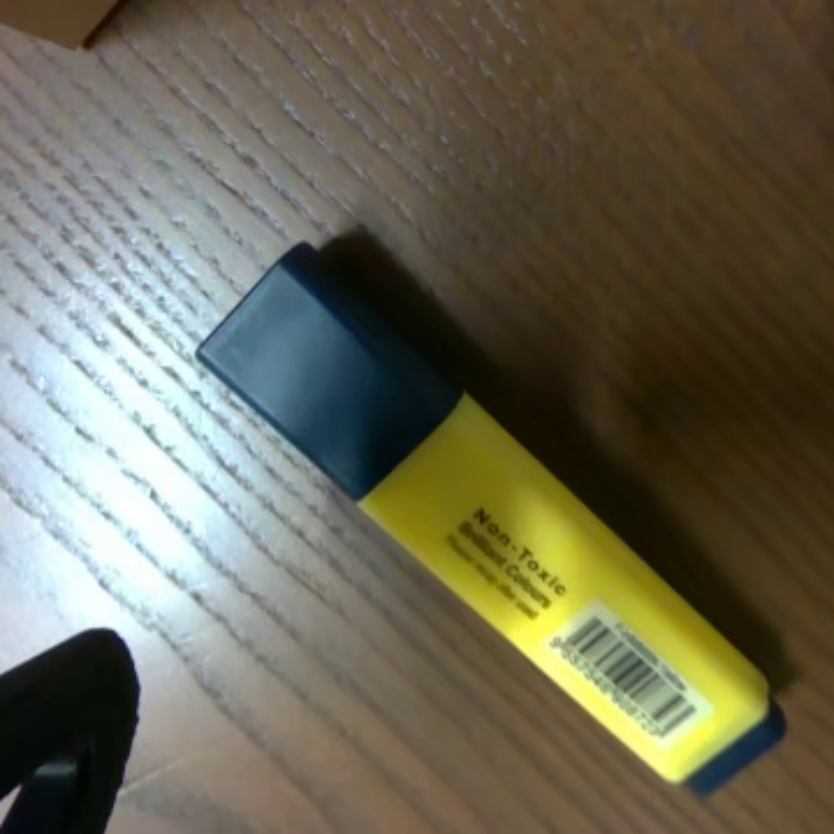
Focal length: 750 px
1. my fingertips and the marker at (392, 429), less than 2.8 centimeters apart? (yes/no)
no
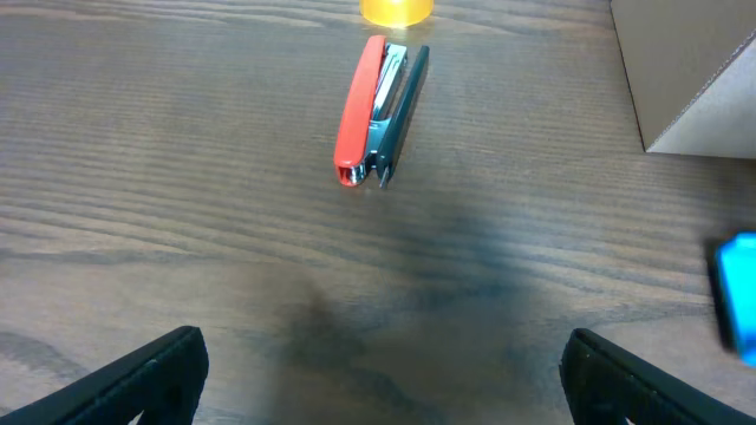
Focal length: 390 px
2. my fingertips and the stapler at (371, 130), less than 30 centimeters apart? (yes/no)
yes
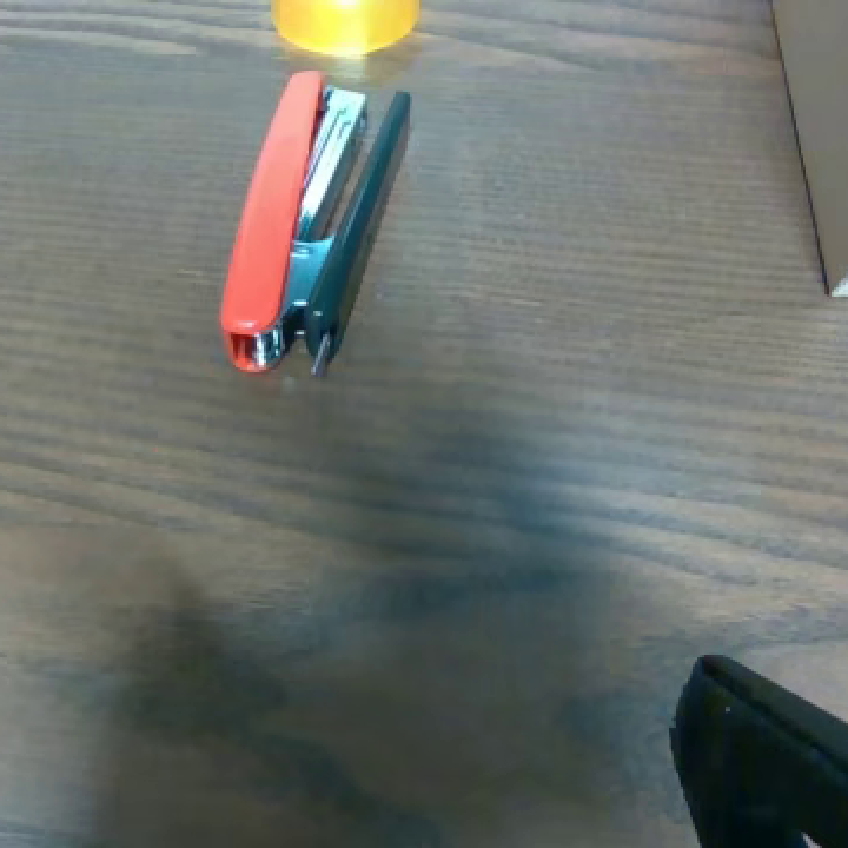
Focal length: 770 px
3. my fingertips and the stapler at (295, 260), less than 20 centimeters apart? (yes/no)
yes
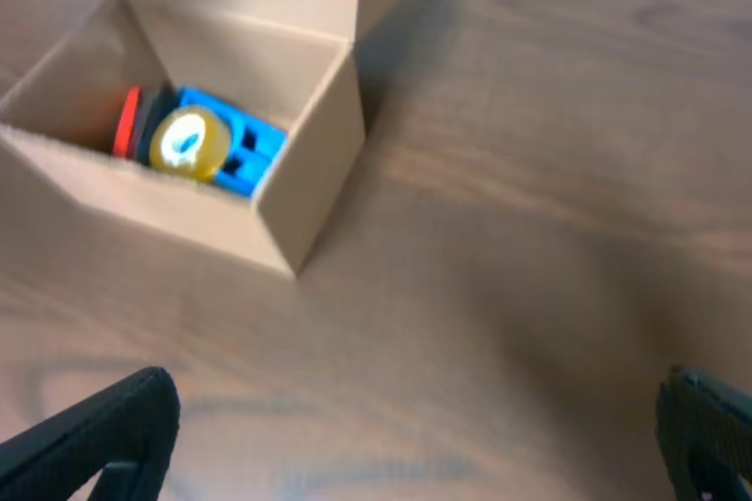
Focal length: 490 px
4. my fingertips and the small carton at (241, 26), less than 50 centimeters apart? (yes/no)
yes
